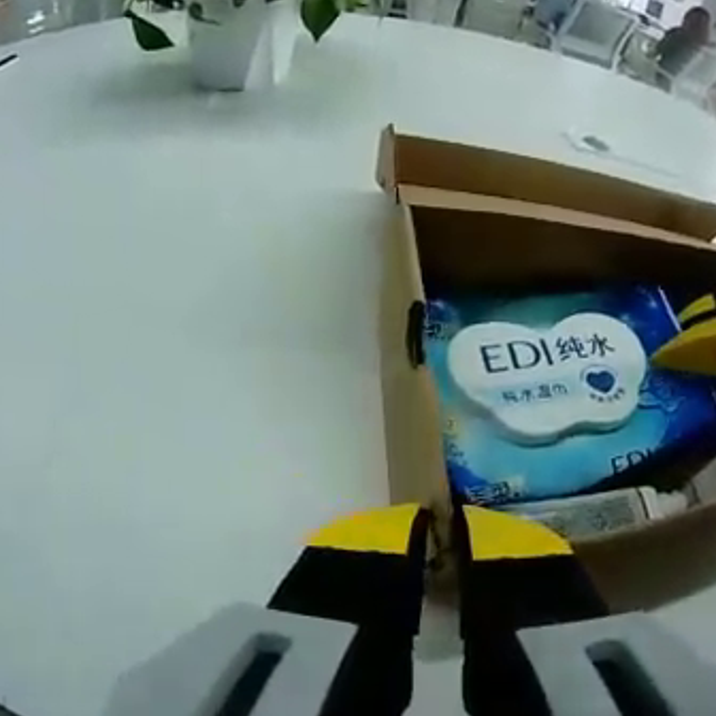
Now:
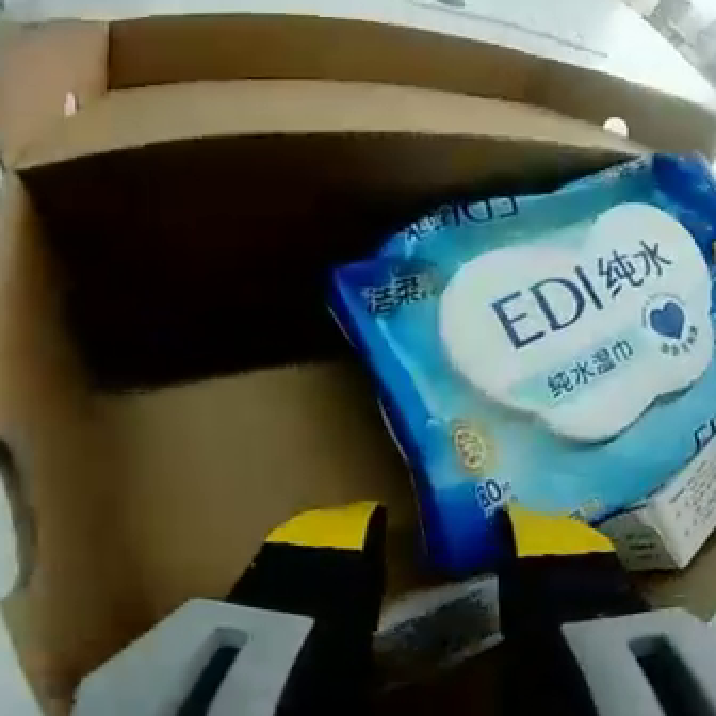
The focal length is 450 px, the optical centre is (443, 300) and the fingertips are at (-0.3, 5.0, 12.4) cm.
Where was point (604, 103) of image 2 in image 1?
[708, 224]
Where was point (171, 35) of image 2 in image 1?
[434, 154]
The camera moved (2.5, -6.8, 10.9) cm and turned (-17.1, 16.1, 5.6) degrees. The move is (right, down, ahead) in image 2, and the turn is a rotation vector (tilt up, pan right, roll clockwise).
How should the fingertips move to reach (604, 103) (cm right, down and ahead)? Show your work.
In image 1: (708, 224)
Lens distortion: too large to triangulate
Estimated depth ≈ 26.9 cm
Right of the camera ≈ 10.8 cm
Down from the camera ≈ -13.3 cm
From the fingertips = (right, down, depth) − fingertips = (10.8, -13.3, 26.9) − (-0.3, 5.0, 12.4) = (11.1, -18.3, 14.5) cm
Between the fingers? no
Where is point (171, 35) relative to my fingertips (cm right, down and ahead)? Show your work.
In image 1: (434, 154)
Lens distortion: too large to triangulate
Estimated depth ≈ 17.1 cm
Right of the camera ≈ -14.1 cm
Down from the camera ≈ -13.8 cm
From the fingertips = (right, down, depth) − fingertips = (-14.1, -13.8, 17.1) − (-0.3, 5.0, 12.4) = (-13.8, -18.8, 4.7) cm
Between the fingers? no
